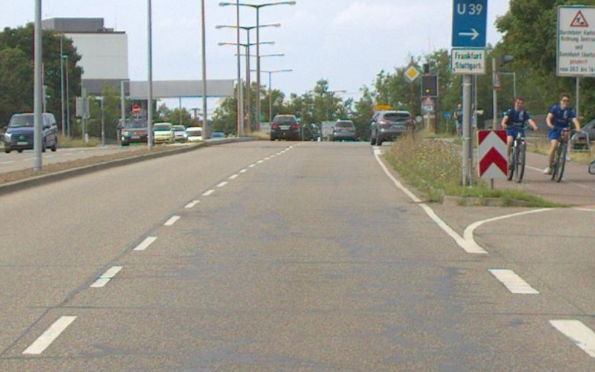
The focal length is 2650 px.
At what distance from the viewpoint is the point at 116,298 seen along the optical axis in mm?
21963

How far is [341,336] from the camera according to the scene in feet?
60.1

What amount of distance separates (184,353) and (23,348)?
1.16 meters

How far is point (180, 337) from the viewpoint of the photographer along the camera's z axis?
1823 centimetres

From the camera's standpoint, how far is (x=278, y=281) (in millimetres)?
24087

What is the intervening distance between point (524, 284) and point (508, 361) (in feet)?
24.6

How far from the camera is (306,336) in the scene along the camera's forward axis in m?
18.3

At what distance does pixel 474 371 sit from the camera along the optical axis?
16.1 metres

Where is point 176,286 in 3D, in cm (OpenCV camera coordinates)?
(-106, 87, 2327)

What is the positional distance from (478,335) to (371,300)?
10.1 ft

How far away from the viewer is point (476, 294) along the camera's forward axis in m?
22.9

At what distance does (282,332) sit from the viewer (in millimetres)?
18601

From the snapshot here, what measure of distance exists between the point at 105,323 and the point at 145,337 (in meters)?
1.26

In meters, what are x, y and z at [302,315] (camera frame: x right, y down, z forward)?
(0.04, 0.98, 20.20)

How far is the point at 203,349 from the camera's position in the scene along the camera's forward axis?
1719cm

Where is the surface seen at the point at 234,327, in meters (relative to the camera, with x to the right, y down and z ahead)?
(-0.45, 1.00, 18.93)
